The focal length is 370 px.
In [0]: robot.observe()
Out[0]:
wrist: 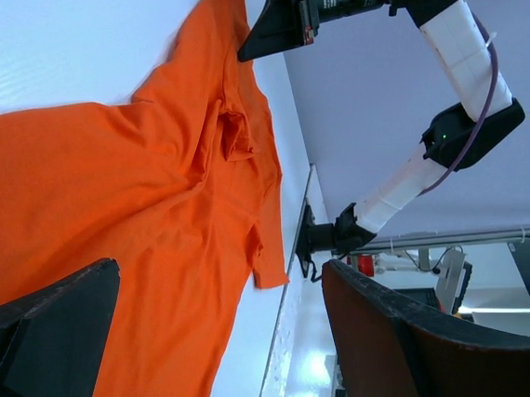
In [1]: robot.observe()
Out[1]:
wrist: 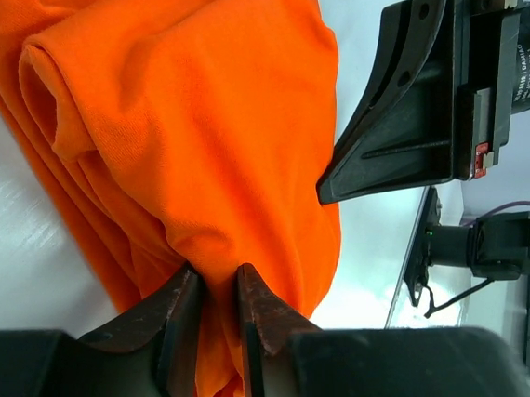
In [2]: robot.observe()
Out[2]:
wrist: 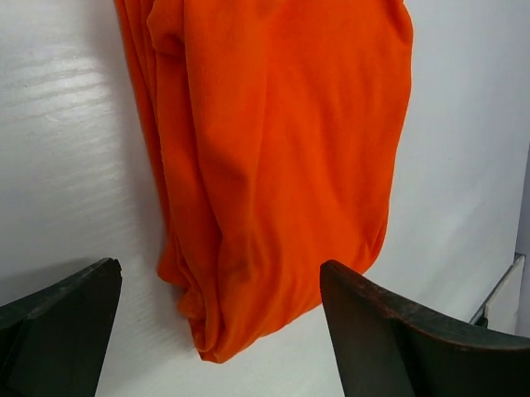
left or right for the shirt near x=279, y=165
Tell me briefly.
From what I can see, right.
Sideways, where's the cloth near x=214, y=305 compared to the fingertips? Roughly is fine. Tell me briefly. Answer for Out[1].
Probably 2 millimetres left.
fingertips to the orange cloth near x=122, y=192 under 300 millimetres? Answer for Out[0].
Yes.
